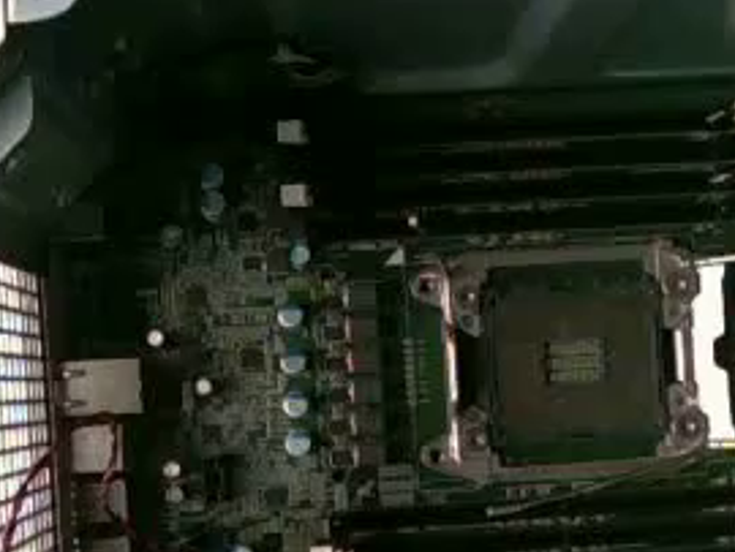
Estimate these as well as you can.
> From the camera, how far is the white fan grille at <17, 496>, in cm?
23.9 cm
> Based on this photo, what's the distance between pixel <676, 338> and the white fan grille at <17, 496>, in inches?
8.5 in
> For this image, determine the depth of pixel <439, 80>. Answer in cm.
35.6 cm
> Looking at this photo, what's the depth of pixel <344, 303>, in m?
0.354 m
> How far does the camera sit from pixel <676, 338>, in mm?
354 mm
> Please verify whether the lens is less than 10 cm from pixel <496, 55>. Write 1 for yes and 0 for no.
0
